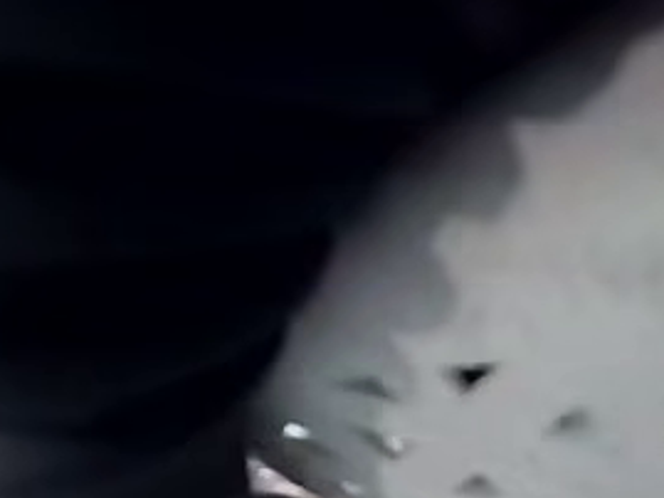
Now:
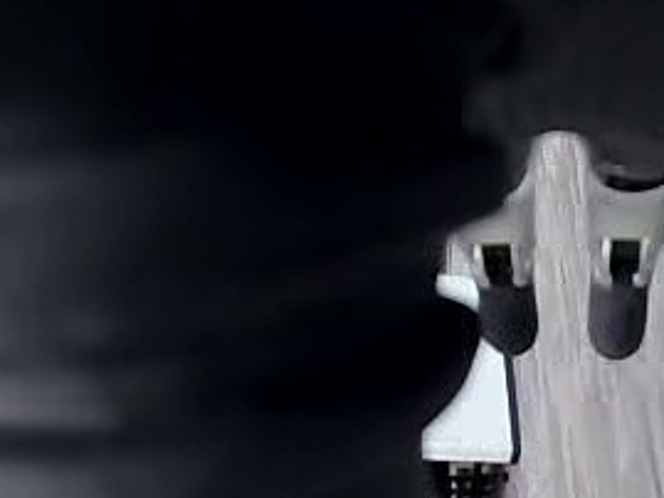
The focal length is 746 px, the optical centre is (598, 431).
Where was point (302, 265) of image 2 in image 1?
on the gripper
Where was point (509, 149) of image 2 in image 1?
on the gripper
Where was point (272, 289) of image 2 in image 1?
on the gripper
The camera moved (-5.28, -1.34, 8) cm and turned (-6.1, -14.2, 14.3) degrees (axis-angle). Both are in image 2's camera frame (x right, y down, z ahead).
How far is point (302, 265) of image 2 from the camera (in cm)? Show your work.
Same point in image 1: it moves with the camera, so can't triangulate
Depth by eye ≈ 4.8 cm
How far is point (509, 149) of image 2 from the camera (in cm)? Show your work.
Same point in image 1: it moves with the camera, so can't triangulate
Depth by eye ≈ 5.8 cm
